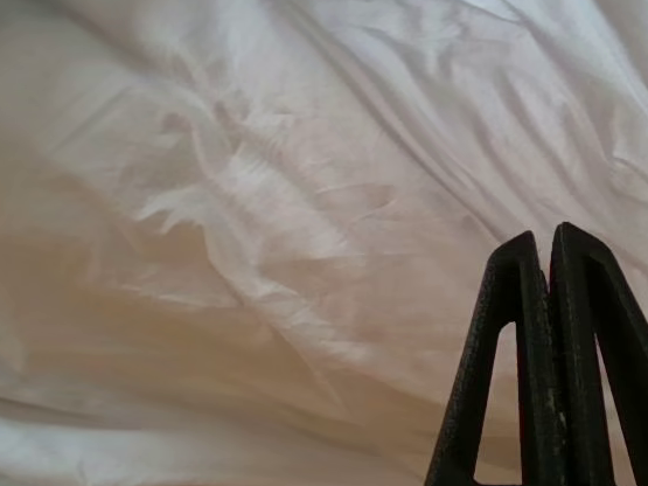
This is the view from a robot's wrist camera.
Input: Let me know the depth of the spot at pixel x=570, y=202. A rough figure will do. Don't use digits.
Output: Thirty-nine centimetres
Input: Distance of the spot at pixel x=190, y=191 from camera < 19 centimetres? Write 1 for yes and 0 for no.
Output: 0
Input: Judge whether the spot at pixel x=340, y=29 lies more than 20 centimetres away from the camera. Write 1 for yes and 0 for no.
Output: 1
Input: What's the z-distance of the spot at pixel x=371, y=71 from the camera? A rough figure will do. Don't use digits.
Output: Forty-six centimetres
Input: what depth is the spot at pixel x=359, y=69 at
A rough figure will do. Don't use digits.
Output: Forty-five centimetres
